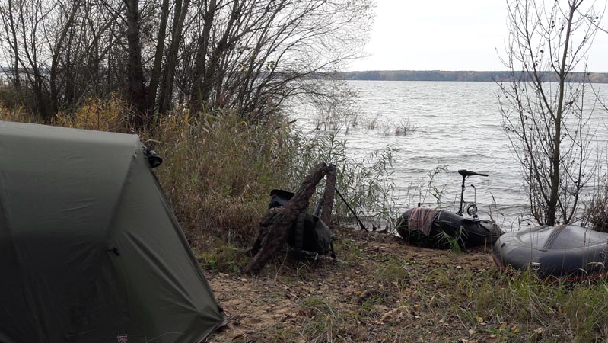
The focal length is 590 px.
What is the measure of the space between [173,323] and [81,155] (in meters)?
1.35

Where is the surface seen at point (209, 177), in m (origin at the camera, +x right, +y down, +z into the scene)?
(-1.17, 0.07, 7.40)

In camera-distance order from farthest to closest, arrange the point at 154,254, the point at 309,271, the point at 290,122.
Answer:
the point at 290,122, the point at 309,271, the point at 154,254

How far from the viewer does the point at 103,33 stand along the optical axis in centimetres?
1319

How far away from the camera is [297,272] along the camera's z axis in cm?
594

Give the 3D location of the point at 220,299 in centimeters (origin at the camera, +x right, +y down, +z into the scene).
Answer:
(-72, 110, 511)

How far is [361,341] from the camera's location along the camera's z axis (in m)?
4.26

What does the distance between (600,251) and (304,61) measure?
9309mm

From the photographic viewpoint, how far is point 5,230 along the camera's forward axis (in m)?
3.69

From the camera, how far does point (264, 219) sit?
6003mm

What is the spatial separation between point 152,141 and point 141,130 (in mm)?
1325

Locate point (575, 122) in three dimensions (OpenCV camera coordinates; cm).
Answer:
(1492, -270, 3193)

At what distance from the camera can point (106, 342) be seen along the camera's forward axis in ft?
12.3

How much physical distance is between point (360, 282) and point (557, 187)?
10.6ft

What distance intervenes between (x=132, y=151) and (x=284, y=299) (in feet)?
5.95

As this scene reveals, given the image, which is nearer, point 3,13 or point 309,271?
point 309,271

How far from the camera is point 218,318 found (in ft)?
14.8

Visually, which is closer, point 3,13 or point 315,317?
point 315,317

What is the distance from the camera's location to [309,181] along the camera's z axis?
19.8 ft

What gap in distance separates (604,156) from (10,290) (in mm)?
17396

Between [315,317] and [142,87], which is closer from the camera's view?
[315,317]

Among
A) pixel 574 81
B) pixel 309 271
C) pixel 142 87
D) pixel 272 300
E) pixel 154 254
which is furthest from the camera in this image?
pixel 142 87

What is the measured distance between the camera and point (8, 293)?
3.62 meters
